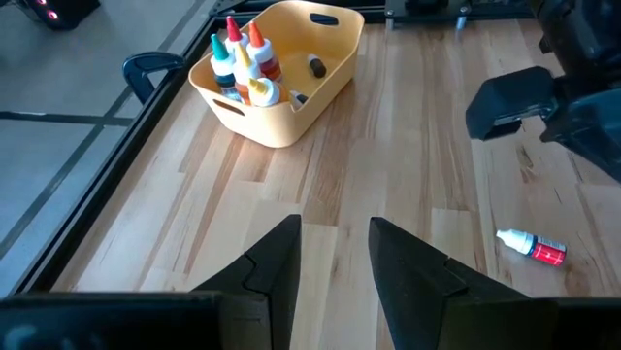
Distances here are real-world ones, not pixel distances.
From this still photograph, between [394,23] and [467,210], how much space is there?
0.340 m

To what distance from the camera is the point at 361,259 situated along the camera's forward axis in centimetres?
28.7

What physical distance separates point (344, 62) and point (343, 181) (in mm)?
153

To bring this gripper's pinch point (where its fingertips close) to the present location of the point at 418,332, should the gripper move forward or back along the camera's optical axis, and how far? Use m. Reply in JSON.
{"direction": "back", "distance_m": 0.041}

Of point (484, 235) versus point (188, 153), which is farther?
point (188, 153)

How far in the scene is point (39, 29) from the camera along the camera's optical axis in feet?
9.360

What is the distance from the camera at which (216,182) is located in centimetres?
36.5

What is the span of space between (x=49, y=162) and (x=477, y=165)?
2.163 metres

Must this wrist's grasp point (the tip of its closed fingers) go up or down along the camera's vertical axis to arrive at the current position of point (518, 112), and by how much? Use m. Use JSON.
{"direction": "up", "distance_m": 0.060}

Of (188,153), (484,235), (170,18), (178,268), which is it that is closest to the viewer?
(484,235)

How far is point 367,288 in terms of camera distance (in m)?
0.271

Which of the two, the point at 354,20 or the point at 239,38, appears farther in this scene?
the point at 354,20

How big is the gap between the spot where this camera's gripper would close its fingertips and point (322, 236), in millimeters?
200

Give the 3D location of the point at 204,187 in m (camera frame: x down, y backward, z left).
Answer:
(0.011, -0.364, 0.126)

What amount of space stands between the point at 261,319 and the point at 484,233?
11.24 inches

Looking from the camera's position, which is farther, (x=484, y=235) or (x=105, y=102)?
(x=105, y=102)

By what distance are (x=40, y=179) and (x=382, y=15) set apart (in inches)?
77.33

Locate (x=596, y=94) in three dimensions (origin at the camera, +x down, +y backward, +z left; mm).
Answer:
(-48, -180, -164)

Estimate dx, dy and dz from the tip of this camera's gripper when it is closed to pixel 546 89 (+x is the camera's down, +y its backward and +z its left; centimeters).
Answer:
(-7.2, -8.0, -13.3)

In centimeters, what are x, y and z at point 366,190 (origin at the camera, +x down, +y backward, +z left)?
(1.3, -33.1, -5.6)

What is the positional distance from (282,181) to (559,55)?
26.3 centimetres

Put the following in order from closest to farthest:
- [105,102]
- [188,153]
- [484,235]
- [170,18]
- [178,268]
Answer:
[484,235], [178,268], [188,153], [105,102], [170,18]

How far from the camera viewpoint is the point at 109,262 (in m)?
0.321

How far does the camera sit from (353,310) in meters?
0.261

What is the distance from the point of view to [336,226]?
1.022 ft

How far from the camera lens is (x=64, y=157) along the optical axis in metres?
1.738

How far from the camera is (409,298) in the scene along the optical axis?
7.3cm
